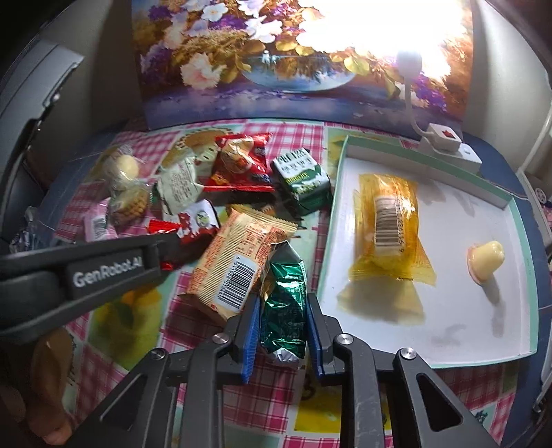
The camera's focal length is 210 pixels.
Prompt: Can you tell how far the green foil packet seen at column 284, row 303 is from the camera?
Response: about 10.5 centimetres

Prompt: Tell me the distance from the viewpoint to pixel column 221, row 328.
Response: about 16.1 centimetres

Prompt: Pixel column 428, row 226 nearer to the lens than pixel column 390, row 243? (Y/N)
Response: N

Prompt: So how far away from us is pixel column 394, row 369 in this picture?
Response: about 6.0 centimetres

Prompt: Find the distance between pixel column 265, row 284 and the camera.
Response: about 11.4 centimetres

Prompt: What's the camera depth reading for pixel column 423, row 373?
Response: about 5.1 centimetres

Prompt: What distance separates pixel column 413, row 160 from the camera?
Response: about 21.1 centimetres

